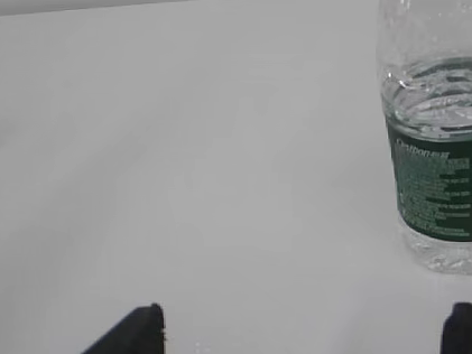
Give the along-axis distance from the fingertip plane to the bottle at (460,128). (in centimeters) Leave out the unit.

9.6

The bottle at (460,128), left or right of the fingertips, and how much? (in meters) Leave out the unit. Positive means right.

0.062

